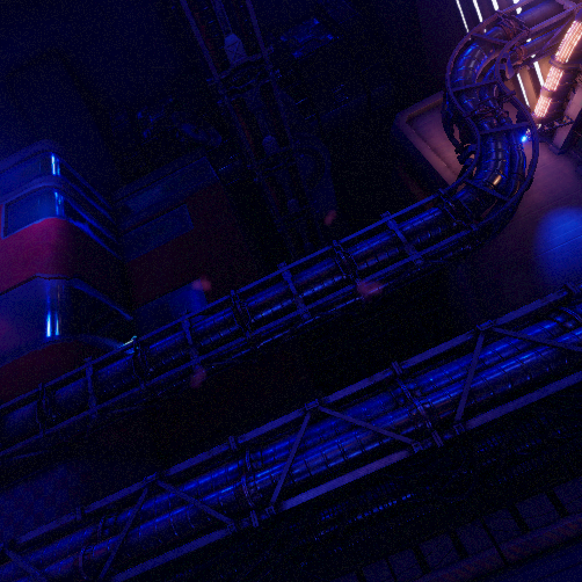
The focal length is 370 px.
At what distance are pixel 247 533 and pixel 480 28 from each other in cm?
2554

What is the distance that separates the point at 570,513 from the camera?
30.5 ft

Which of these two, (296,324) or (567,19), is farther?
(567,19)

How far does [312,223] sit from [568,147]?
1614cm

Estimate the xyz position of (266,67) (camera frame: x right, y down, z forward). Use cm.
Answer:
(-108, -940, 1545)

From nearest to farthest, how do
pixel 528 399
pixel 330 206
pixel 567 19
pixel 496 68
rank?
1. pixel 528 399
2. pixel 496 68
3. pixel 567 19
4. pixel 330 206

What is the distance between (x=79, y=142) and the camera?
51.5 metres

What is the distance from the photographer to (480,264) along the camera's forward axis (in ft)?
71.7

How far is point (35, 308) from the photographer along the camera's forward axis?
72.9 feet

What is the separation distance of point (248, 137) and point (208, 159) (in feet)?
65.2

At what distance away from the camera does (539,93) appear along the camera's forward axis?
24.2 m

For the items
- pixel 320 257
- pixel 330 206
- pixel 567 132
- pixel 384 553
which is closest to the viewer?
pixel 384 553

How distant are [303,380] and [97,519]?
14.0 metres

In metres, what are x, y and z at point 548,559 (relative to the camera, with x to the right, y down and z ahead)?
(5.54, 5.79, 8.38)

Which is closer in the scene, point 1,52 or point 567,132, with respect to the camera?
point 567,132

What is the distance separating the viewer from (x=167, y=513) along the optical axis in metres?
10.2

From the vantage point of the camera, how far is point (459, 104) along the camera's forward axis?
1796 cm

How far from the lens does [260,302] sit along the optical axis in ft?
53.3

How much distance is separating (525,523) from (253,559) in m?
7.11

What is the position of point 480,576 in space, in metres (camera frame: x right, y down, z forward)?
(4.44, 6.74, 9.08)

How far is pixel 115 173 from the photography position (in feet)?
169

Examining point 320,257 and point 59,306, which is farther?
point 320,257

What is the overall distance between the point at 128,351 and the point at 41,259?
8561mm
